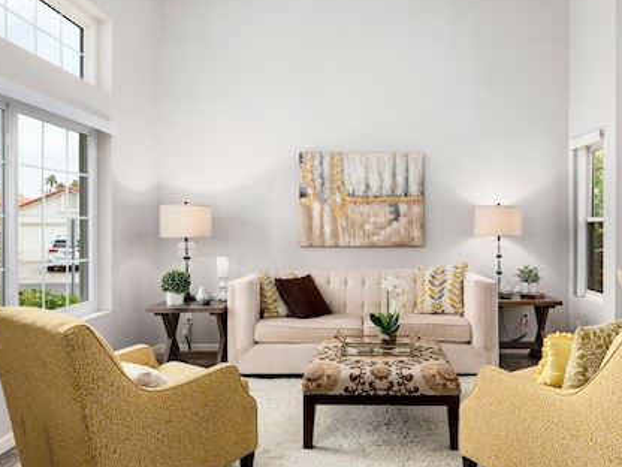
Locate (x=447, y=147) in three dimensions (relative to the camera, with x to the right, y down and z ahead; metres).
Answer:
(1.31, -0.82, 5.01)

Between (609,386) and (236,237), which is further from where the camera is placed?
(236,237)

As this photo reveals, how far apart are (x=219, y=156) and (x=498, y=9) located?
3027 millimetres

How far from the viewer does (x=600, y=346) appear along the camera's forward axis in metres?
1.85

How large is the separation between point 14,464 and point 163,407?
1.33 metres

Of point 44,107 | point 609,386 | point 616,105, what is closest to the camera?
point 609,386

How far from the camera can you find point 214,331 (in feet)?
17.0

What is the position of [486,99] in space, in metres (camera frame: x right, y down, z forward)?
(1.69, -1.28, 4.98)

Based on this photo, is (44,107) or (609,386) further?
(44,107)

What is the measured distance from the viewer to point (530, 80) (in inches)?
195

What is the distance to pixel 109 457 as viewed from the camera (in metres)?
1.93

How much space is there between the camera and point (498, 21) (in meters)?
4.96

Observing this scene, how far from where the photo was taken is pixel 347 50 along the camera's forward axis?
5077 millimetres

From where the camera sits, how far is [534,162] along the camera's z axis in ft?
16.2

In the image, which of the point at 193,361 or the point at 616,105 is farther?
the point at 193,361

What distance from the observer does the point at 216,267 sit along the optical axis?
521 cm

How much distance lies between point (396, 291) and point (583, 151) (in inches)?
104

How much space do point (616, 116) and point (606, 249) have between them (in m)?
1.08

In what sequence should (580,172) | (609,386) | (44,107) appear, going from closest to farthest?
(609,386) < (44,107) < (580,172)

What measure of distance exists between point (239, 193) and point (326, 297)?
4.29 feet

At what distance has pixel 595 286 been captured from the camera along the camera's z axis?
461 cm

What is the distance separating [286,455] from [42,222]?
2204 mm

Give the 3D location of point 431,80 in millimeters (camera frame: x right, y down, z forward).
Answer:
(1155, -1468, 5019)
